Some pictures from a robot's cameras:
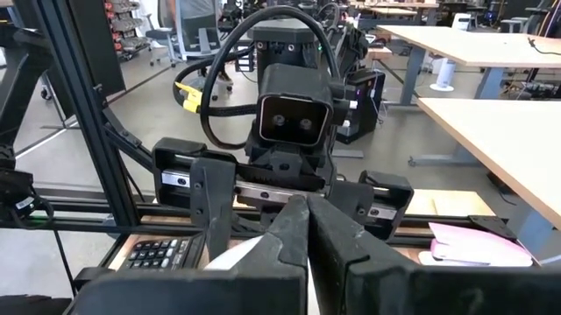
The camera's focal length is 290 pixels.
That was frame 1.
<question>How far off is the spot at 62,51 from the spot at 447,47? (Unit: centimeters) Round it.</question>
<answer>174 cm</answer>
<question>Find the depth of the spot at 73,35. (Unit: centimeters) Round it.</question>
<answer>39 cm</answer>
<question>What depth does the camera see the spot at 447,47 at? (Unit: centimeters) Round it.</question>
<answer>153 cm</answer>
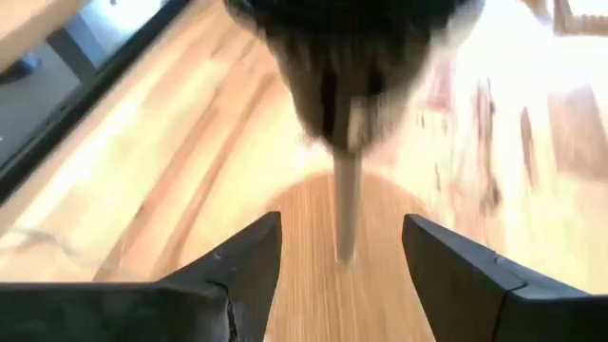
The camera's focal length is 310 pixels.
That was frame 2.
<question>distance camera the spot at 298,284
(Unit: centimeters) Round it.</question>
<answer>21 cm</answer>
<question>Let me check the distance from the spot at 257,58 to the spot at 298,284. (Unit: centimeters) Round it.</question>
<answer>30 cm</answer>
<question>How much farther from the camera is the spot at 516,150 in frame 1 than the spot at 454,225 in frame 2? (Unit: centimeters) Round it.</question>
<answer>42 cm</answer>
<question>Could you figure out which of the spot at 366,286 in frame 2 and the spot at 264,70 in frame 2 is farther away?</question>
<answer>the spot at 264,70 in frame 2</answer>
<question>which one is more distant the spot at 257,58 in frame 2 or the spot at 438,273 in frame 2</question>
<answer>the spot at 257,58 in frame 2</answer>
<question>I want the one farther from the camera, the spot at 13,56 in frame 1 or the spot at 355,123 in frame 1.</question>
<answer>the spot at 355,123 in frame 1</answer>
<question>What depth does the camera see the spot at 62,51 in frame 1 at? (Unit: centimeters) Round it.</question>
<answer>39 cm</answer>
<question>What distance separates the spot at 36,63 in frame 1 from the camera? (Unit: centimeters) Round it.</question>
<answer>45 cm</answer>
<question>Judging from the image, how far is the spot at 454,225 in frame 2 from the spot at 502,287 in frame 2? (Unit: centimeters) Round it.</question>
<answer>20 cm</answer>
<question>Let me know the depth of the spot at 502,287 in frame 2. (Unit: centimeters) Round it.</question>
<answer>6 cm</answer>
